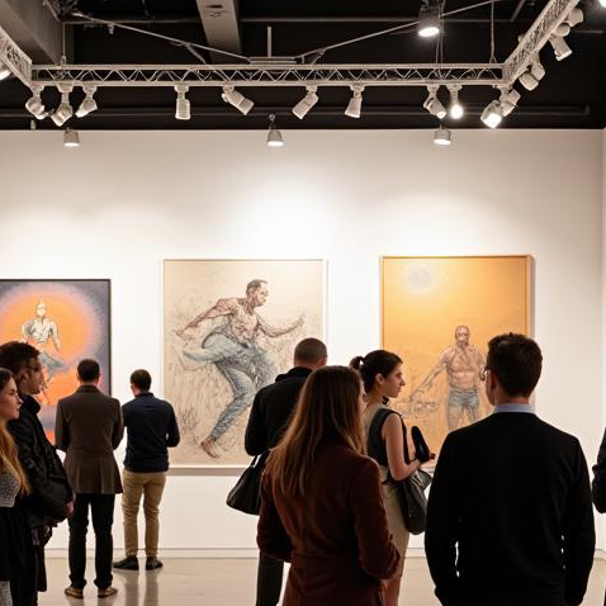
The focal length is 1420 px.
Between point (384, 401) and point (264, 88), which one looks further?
point (264, 88)

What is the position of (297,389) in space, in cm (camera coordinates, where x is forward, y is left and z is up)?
(776, 3, -48)

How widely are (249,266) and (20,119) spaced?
2.50m

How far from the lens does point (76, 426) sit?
1018cm

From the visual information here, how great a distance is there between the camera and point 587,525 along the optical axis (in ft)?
13.8

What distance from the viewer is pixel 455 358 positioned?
42.4 ft

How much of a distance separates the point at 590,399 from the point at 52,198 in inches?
208

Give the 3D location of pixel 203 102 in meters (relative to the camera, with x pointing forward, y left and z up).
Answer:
(13.27, 0.92, 1.85)

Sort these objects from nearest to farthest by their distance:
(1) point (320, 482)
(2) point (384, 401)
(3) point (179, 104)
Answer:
(1) point (320, 482)
(2) point (384, 401)
(3) point (179, 104)

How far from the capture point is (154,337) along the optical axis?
13.0 metres

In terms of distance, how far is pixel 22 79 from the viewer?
11.0m

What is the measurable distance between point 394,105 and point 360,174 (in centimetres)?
70

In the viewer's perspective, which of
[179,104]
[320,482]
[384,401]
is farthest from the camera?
[179,104]

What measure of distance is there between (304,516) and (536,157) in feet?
30.9

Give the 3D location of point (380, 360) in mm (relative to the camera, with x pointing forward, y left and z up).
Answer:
(6221, -343, -254)

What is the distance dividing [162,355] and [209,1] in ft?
11.9

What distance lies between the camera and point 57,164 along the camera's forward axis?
1317cm

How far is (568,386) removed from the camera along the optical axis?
12979 millimetres

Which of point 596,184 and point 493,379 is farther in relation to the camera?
point 596,184

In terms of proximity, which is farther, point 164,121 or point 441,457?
point 164,121

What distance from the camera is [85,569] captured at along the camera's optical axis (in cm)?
1066

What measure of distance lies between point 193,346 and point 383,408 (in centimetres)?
695

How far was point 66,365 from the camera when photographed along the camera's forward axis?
1296cm
